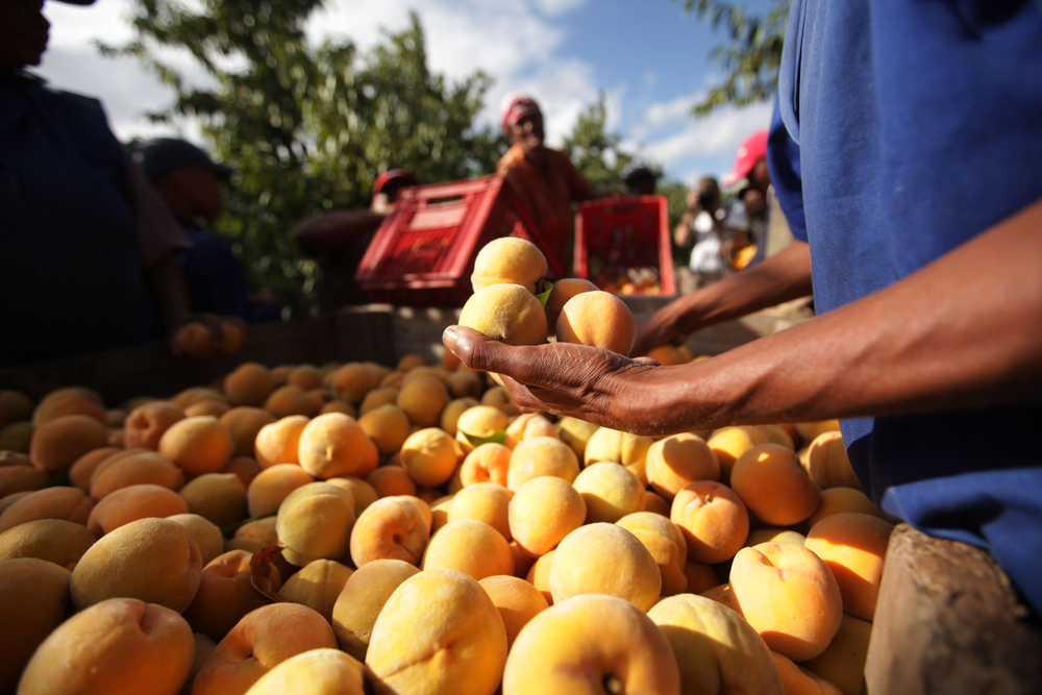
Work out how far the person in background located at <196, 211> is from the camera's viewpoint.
171.9 cm
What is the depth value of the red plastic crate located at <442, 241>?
142.2 cm
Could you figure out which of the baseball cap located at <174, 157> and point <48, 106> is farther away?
the baseball cap located at <174, 157>
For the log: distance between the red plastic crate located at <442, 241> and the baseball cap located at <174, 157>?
78.3 cm
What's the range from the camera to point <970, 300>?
40.7 cm
